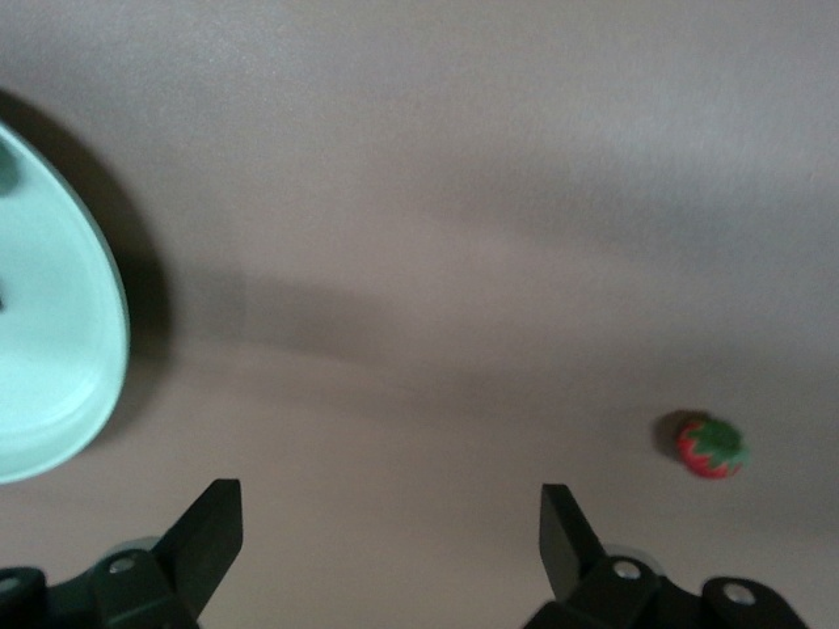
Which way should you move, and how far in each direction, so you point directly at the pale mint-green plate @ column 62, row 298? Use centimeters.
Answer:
Left: 16.3 cm and up: 6.6 cm
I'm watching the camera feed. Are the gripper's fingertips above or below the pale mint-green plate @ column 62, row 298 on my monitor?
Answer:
Below
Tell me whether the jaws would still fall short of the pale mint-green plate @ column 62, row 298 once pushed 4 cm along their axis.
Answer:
Yes
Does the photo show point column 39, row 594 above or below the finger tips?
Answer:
Below
